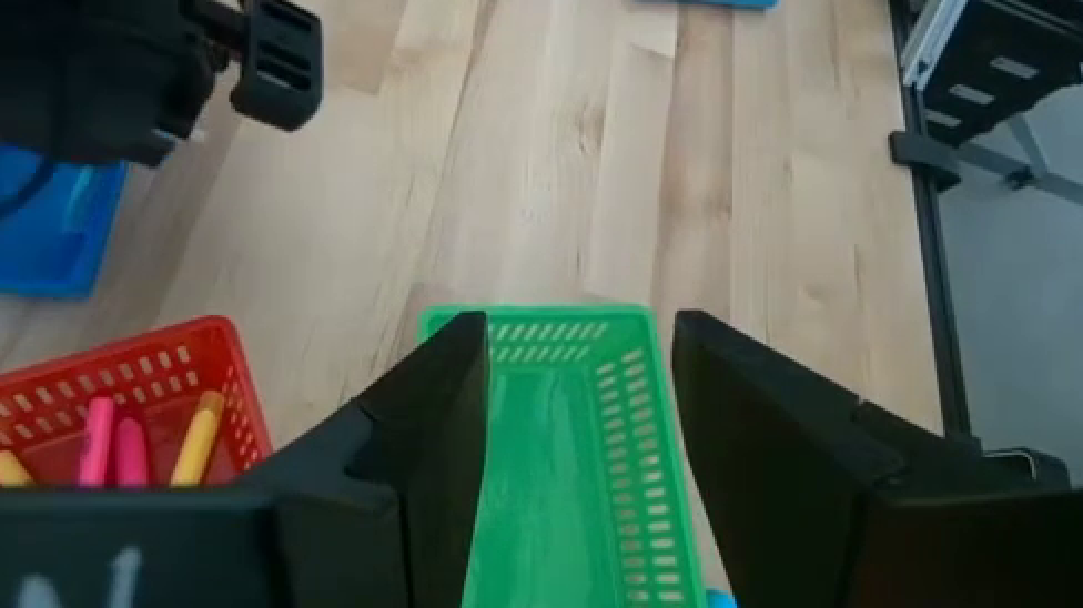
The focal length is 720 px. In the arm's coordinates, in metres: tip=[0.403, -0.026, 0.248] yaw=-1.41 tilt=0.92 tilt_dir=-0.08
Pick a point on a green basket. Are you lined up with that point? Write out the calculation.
Green basket: at (586, 546)
Where the gripper would land if lowered vertically: (377, 543)
Offset right in the picture ≈ 0.098 m
Offset up in the picture ≈ 0.001 m
Picture right, in the arm's axes = (cos(yaw), sin(yaw)) = (cos(-1.41), sin(-1.41)) = (0.160, -0.987)
Picture up, in the arm's axes = (-sin(yaw), cos(yaw)) = (0.987, 0.160)
Move = offset right * picture right + offset up * picture up = 0.098 * (0.160, -0.987) + 0.001 * (0.987, 0.160) = (0.017, -0.097) m
Target = tip + move = (0.403, -0.026) + (0.017, -0.097) = (0.420, -0.123) m
Distance to move = sqrt(0.017^2 + (-0.097)^2) = 0.098 m
Lined up (within 0.02 m)? 0.098 >= 0.02, so no
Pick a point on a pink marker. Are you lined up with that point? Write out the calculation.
Pink marker: at (103, 407)
Where the gripper would land if lowered vertically: (377, 543)
Offset right in the picture ≈ -0.117 m
Offset up in the picture ≈ 0.042 m
Picture right, in the arm's axes = (cos(yaw), sin(yaw)) = (cos(-1.41), sin(-1.41)) = (0.160, -0.987)
Picture up, in the arm's axes = (-sin(yaw), cos(yaw)) = (0.987, 0.160)
Move = offset right * picture right + offset up * picture up = -0.117 * (0.160, -0.987) + 0.042 * (0.987, 0.160) = (0.023, 0.122) m
Target = tip + move = (0.403, -0.026) + (0.023, 0.122) = (0.426, 0.096) m
Distance to move = sqrt(0.023^2 + 0.122^2) = 0.124 m
Lined up (within 0.02 m)? 0.124 >= 0.02, so no
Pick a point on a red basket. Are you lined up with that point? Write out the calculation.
Red basket: at (18, 409)
Where the gripper would land if lowered vertically: (377, 543)
Offset right in the picture ≈ -0.143 m
Offset up in the picture ≈ 0.037 m
Picture right, in the arm's axes = (cos(yaw), sin(yaw)) = (cos(-1.41), sin(-1.41)) = (0.160, -0.987)
Picture up, in the arm's axes = (-sin(yaw), cos(yaw)) = (0.987, 0.160)
Move = offset right * picture right + offset up * picture up = -0.143 * (0.160, -0.987) + 0.037 * (0.987, 0.160) = (0.014, 0.147) m
Target = tip + move = (0.403, -0.026) + (0.014, 0.147) = (0.417, 0.121) m
Distance to move = sqrt(0.014^2 + 0.147^2) = 0.148 m
Lined up (within 0.02 m)? 0.148 >= 0.02, so no
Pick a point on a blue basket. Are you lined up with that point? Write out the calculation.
Blue basket: at (34, 258)
Where the gripper would land if lowered vertically: (377, 543)
Offset right in the picture ≈ -0.166 m
Offset up in the picture ≈ 0.112 m
Picture right, in the arm's axes = (cos(yaw), sin(yaw)) = (cos(-1.41), sin(-1.41)) = (0.160, -0.987)
Picture up, in the arm's axes = (-sin(yaw), cos(yaw)) = (0.987, 0.160)
Move = offset right * picture right + offset up * picture up = -0.166 * (0.160, -0.987) + 0.112 * (0.987, 0.160) = (0.084, 0.182) m
Target = tip + move = (0.403, -0.026) + (0.084, 0.182) = (0.487, 0.156) m
Distance to move = sqrt(0.084^2 + 0.182^2) = 0.200 m
Lined up (within 0.02 m)? 0.200 >= 0.02, so no
